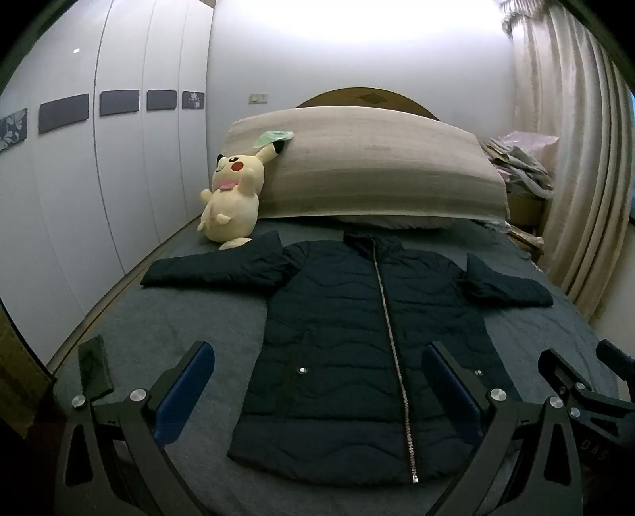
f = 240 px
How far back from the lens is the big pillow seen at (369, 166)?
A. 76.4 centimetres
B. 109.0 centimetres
A
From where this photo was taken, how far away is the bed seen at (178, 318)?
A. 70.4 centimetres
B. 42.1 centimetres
B
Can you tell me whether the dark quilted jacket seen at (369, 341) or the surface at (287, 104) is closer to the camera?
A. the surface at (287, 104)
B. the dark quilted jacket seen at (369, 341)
B
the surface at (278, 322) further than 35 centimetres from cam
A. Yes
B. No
A
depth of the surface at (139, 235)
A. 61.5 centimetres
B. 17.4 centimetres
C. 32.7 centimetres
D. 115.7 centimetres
D
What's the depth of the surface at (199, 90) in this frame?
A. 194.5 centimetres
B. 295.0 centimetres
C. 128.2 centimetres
C
